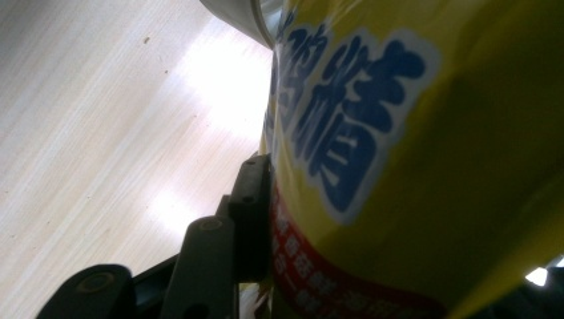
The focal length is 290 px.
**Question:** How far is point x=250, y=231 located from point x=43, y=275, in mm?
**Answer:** 303 millimeters

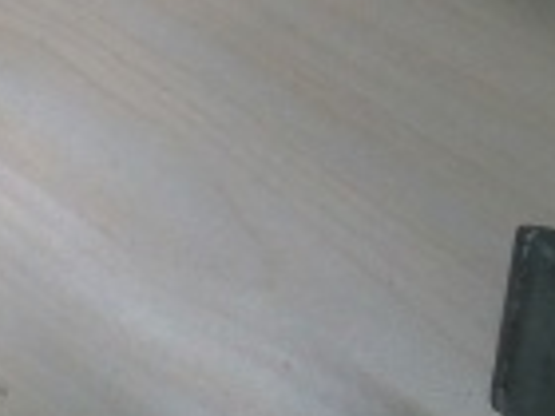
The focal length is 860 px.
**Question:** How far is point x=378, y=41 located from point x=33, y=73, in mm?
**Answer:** 63 millimeters

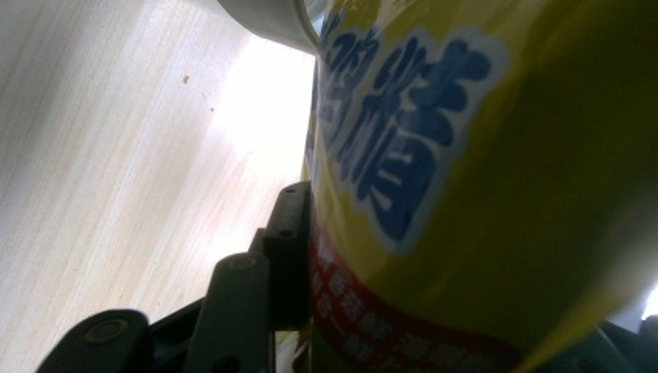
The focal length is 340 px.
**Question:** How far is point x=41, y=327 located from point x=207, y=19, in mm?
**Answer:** 207 millimeters

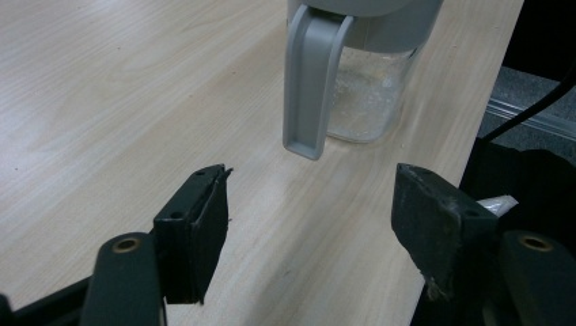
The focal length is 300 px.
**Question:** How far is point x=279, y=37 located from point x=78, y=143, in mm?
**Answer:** 183 millimeters

